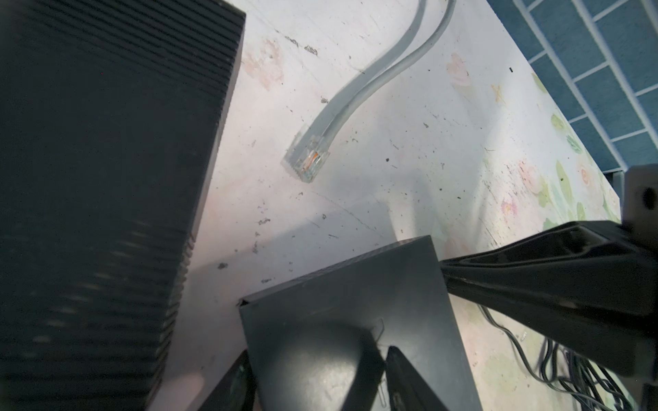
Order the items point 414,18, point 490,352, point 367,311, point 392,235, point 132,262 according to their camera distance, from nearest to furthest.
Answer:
point 132,262
point 367,311
point 392,235
point 490,352
point 414,18

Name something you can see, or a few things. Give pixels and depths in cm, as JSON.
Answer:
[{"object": "ribbed black box", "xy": [106, 178], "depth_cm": 7.0}]

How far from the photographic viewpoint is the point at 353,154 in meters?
0.146

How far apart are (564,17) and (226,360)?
53.9 cm

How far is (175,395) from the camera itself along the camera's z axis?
3.37 inches

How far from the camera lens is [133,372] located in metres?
0.063

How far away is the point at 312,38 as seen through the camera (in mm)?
148

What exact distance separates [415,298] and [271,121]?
0.111 m

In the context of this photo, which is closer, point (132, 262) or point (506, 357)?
point (132, 262)

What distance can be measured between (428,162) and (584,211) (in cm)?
29.2

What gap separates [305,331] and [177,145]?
0.077 m

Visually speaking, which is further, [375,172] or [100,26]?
[375,172]

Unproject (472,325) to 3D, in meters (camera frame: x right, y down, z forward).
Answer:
(0.110, 0.068, 0.165)

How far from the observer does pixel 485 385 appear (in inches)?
6.31

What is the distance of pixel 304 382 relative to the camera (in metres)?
0.081

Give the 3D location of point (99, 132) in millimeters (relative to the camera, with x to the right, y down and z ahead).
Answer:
(-68, -27, 71)

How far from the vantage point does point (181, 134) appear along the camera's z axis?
81 millimetres

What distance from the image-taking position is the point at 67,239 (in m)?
0.064
